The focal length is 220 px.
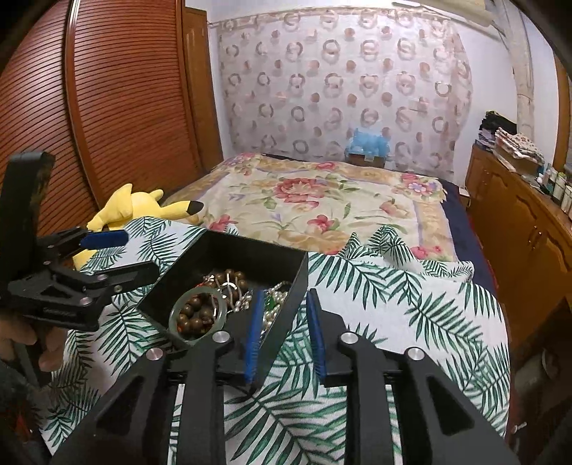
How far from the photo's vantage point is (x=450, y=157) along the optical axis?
4.654 ft

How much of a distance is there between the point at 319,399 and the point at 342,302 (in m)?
0.108

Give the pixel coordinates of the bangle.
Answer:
[178, 311]

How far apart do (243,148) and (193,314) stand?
7.430 ft

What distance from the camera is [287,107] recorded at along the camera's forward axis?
5.764 feet

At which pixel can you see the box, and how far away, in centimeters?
(200,257), 24.9 centimeters

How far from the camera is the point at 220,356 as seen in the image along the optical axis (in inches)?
2.81

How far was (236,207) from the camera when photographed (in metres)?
0.957

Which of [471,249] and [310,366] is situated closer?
[310,366]

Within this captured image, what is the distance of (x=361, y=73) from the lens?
1.346m

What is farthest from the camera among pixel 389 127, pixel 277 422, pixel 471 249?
pixel 389 127

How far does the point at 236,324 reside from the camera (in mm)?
92

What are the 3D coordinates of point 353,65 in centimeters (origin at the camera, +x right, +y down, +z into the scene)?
(56.1, -145.2, 132.6)

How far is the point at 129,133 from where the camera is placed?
0.762 meters

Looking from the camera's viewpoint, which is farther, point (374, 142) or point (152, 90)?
point (374, 142)

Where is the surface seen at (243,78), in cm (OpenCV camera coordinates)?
(-39.6, -157.5, 167.4)

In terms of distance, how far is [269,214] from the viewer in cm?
90.1

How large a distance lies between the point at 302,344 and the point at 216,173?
48.37 inches

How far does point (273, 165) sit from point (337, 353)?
1.359 metres
